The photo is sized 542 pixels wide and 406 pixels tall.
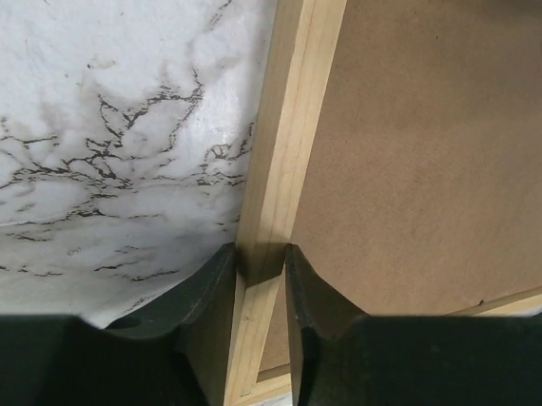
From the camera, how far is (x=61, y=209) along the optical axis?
0.375ft

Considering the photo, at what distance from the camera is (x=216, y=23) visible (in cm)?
11.1

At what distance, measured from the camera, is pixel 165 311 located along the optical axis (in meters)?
0.081

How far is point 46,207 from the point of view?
0.112 meters

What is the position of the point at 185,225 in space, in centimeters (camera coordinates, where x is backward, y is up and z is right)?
(-13.7, -0.8, -3.1)

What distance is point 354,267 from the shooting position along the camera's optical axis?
183 millimetres

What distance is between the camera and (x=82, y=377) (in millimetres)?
38

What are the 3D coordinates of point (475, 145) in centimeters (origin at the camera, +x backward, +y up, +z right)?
(-18.7, 2.9, 10.4)

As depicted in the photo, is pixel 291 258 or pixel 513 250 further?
pixel 513 250

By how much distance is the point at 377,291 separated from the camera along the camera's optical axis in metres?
0.202

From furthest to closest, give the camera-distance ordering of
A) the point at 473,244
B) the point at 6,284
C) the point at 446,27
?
the point at 473,244 > the point at 446,27 > the point at 6,284

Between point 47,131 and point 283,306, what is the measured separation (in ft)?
0.376

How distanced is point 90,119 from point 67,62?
16mm

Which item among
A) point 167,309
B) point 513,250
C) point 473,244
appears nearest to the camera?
point 167,309

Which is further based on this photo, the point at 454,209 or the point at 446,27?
the point at 454,209

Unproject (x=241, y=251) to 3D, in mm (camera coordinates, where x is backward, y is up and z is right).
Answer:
(-145, -19, -12)

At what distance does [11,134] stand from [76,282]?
0.174 feet

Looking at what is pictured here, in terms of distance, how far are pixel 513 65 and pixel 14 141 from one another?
0.668 ft

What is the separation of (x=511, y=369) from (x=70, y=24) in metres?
0.113

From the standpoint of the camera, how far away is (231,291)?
12.7 cm

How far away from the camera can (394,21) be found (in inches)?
5.22

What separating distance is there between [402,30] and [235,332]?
134mm

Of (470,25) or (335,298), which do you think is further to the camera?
(470,25)
